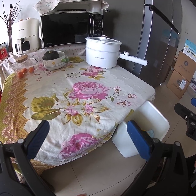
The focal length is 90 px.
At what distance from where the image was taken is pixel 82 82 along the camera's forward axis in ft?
1.427

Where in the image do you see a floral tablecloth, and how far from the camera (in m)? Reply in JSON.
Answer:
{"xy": [77, 93], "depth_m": 0.381}

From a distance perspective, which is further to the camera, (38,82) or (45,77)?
(45,77)

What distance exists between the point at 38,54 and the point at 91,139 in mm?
647

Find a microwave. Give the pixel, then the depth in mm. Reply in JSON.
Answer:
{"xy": [71, 28], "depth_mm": 482}

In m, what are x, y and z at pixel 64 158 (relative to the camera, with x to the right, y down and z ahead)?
(-0.112, 0.216, 0.260)

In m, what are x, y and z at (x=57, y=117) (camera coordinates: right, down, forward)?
(-0.132, 0.067, 0.284)

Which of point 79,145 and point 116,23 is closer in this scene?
point 79,145

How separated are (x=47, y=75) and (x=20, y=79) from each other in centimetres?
18.6

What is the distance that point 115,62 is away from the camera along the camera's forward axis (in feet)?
1.884

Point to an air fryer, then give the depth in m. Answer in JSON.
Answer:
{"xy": [26, 35], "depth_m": 0.395}

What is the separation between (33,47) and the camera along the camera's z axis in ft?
1.630

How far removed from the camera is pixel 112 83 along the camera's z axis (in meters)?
0.456

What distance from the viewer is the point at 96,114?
31.0 centimetres

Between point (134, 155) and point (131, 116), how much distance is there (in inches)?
9.88

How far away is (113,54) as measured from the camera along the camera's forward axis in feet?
1.656

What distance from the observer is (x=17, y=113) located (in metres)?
0.255

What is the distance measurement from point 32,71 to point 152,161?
641mm

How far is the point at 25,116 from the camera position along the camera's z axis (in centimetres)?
25.6

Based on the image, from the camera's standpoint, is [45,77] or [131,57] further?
[131,57]

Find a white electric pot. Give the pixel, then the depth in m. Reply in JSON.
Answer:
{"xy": [102, 52], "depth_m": 0.479}
